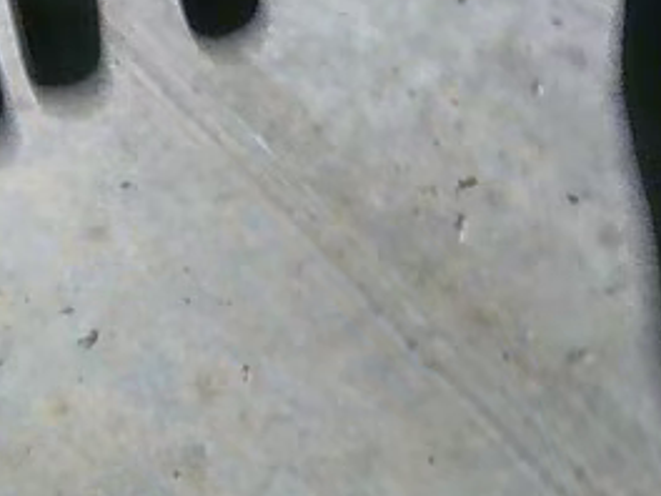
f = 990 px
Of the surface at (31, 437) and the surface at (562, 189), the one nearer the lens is the surface at (31, 437).
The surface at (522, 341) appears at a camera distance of 515 millimetres.
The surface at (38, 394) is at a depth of 488 millimetres.
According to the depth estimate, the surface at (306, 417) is 491 millimetres from the camera.
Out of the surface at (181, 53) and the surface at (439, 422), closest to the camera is the surface at (439, 422).
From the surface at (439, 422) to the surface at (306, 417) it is 66 millimetres.
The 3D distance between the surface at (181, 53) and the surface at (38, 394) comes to 220 millimetres.
